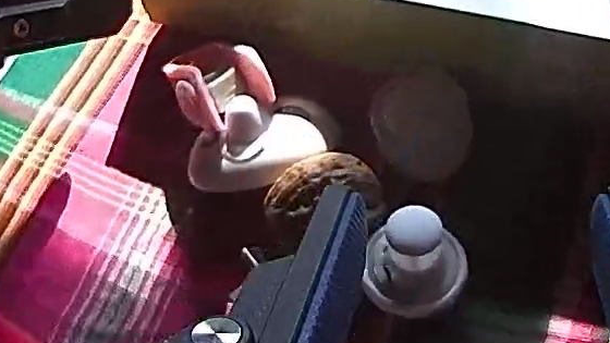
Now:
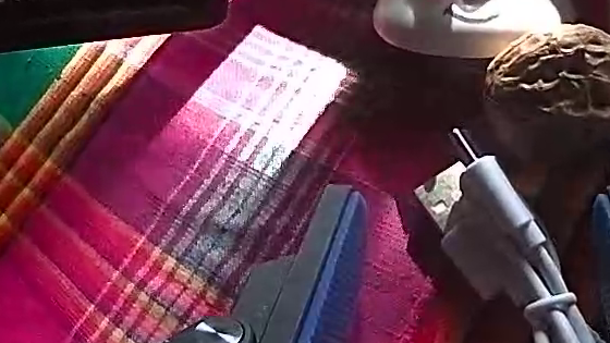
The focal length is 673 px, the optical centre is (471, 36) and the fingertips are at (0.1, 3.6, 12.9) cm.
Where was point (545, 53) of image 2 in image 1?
[299, 185]
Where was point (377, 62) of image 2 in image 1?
[193, 196]
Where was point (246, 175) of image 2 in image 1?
[115, 292]
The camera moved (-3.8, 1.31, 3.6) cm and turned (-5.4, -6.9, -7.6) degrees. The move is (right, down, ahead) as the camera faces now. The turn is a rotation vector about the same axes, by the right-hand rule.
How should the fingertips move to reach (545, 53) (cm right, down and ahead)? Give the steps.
Match in image 1: (299, 185)
Lens distortion: small
Corrected for the turn = (299, 185) rotated by (5.4, 6.9, 7.6) degrees = (372, 99)
Disparity in x = 372 - 545 = -173 px
Pixels from centre = 372 - 471 = -99 px
Depth = (focal length · move right - pixels from centre · move ahead) / disparity = (673 · (-3.8) - (-99) · 3.6) / (-173) = (-2557.4 - (-356.4)) / (-173) = -2201 / (-173) = 12.7 cm
Right of the camera = (x - centre x) · depth / focal length = (545 - 471) · 12.7 / 673 = 1.4 cm
Down from the camera = (y - centre y) · depth / focal length = (53 - 36) · 12.7 / 673 = 0.3 cm
From the fingertips = (right, down, depth) - fingertips = (1.4, 0.3, 12.7) - (0.1, 3.6, 12.9) = (1.3, -3.3, -0.2) cm
Would closing now pinch that exact spot? no
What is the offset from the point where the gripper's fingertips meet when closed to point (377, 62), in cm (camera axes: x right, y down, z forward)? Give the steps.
Match in image 1: (193, 196)
Lens distortion: too large to triangulate
Estimated depth ≈ 15.9 cm
Right of the camera = (x - centre x) · depth / focal length = (377 - 471) · 15.9 / 673 = -2.2 cm
Down from the camera = (y - centre y) · depth / focal length = (62 - 36) · 15.9 / 673 = 0.6 cm
From the fingertips = (right, down, depth) - fingertips = (-2.2, 0.6, 15.9) - (0.1, 3.6, 12.9) = (-2.3, -3.0, 3.0) cm
Would closing now pinch that exact spot? no
